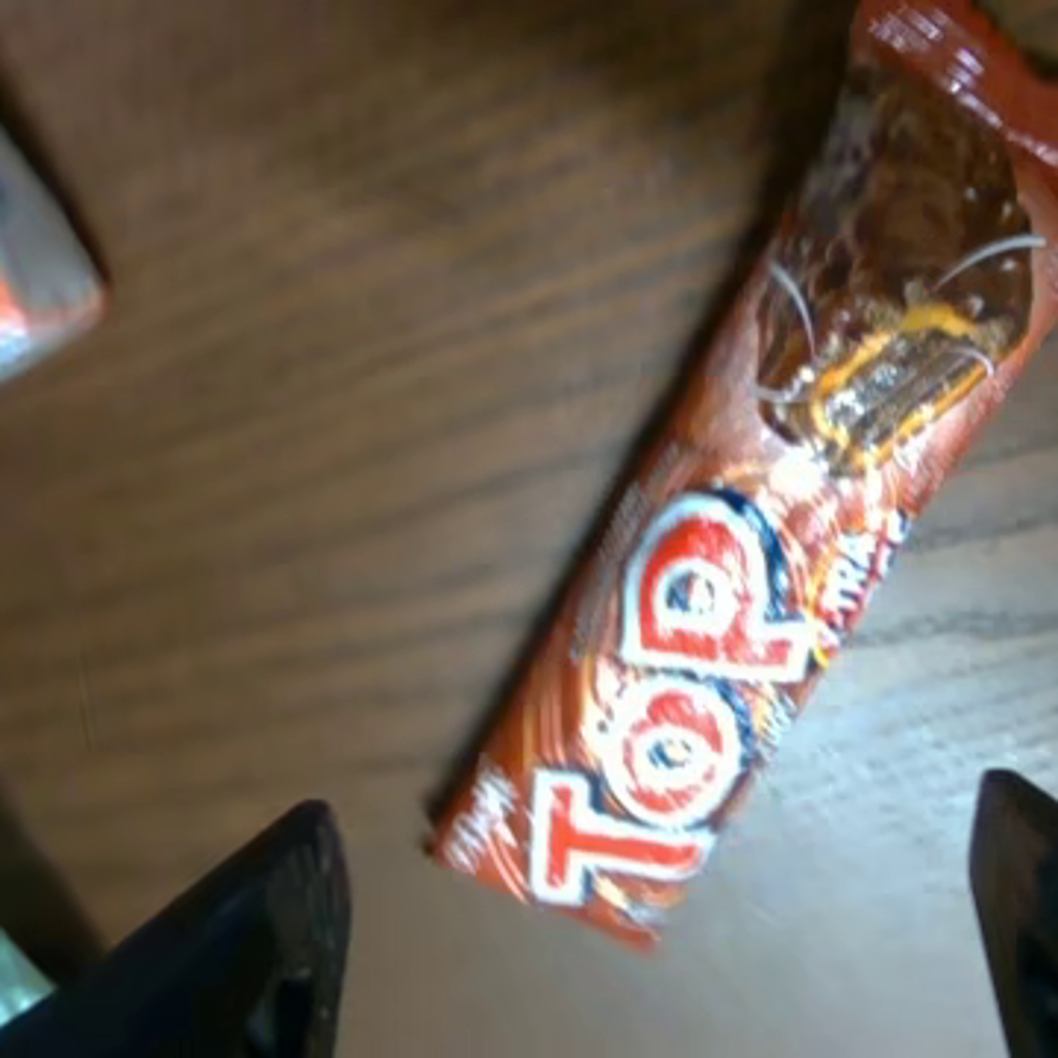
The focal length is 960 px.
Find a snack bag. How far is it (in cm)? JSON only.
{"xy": [983, 180], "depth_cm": 13.0}
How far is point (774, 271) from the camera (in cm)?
13.9
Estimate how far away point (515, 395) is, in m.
0.166
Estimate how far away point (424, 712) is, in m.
0.191
